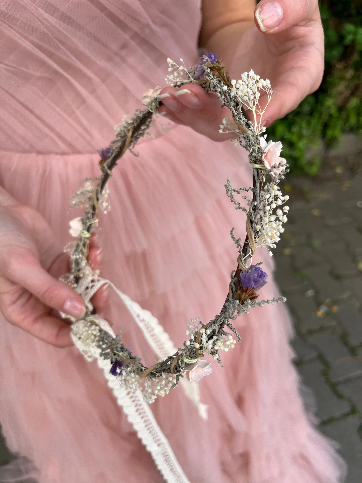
Q: Can you estimate how wide the purple dried flower at pixel column 253, row 278 actually is?
A: 1.6 centimeters
Q: Camera distance of the purple dried flower at pixel column 253, row 278?
A: 27.1 centimeters
Q: distance from camera to the pink dried rosebud at pixel column 272, row 155?
A: 27.8 centimeters
